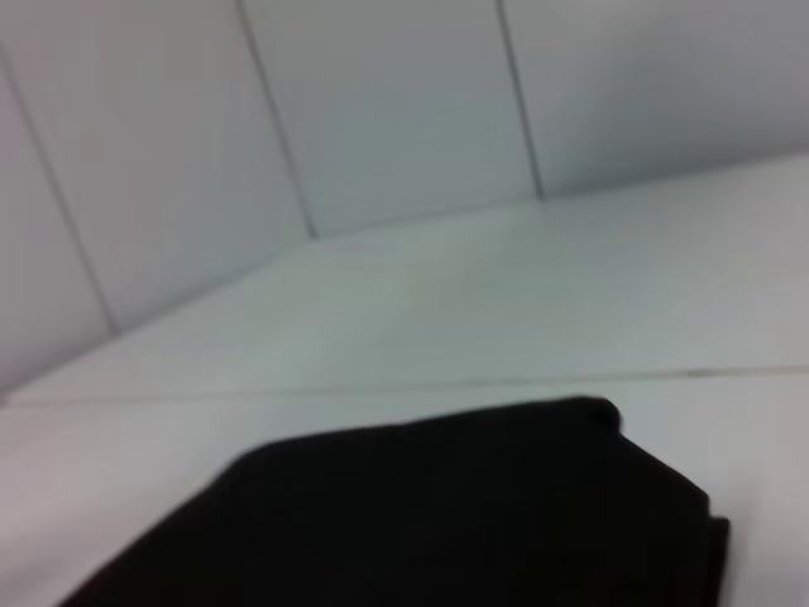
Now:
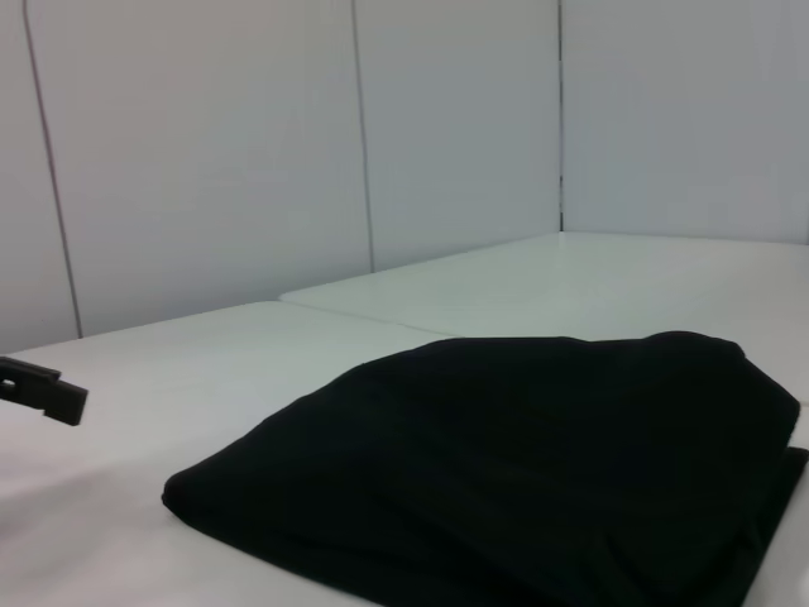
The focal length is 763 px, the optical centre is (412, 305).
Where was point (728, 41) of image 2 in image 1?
[413, 19]
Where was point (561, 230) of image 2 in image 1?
[313, 236]
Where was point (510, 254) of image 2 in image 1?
[262, 277]
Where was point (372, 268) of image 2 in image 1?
[113, 331]
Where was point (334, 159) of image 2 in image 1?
[28, 226]
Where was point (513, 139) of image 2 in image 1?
[235, 157]
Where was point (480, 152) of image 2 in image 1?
[203, 178]
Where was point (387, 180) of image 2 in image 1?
[101, 232]
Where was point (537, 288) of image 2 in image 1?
[290, 310]
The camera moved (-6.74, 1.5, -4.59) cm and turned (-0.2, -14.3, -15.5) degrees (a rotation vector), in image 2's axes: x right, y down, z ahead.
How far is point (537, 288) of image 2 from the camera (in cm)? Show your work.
Same point in image 1: (290, 310)
Lens distortion: small
Corrected for the turn = (290, 310) rotated by (0.2, 14.3, 15.5) degrees = (483, 300)
Shift in x = 483 − 537 = -54 px
Pixels from centre = 483 − 412 = 71 px
Depth = (focal length × move right − pixels from centre × move ahead) ÷ shift = (763 × (-6.74) − 71 × (-4.59)) ÷ (-54) = (-5142.62 − (-325.89)) ÷ (-54) = -4816.73 ÷ (-54) = 89.2 cm
